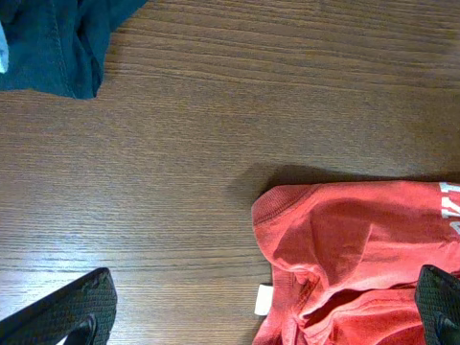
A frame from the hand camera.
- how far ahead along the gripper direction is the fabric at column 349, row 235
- around 5.0 inches
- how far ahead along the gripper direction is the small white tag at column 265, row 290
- around 5.5 inches
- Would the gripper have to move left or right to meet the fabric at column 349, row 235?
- right
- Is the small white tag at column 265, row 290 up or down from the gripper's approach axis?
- down
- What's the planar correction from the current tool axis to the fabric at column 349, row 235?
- 2.5 inches to the right; 3.1 inches down
